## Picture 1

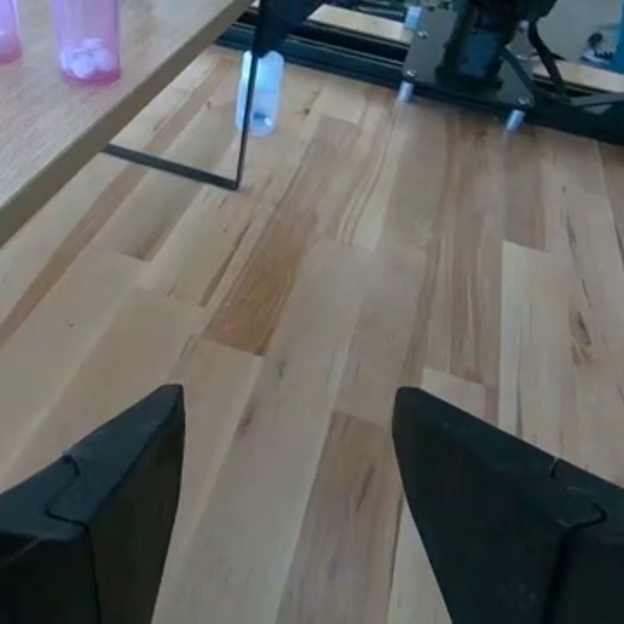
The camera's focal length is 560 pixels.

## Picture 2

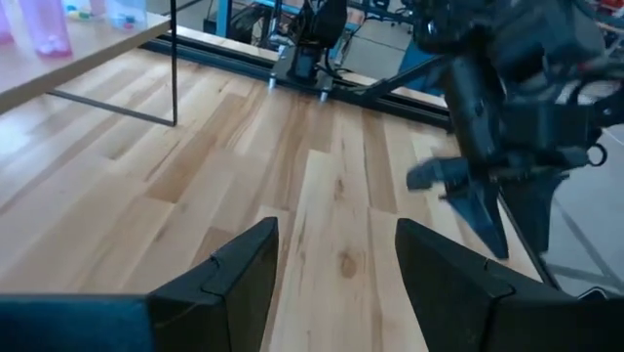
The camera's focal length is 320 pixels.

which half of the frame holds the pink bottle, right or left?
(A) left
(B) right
A
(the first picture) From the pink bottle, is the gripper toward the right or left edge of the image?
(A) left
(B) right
B
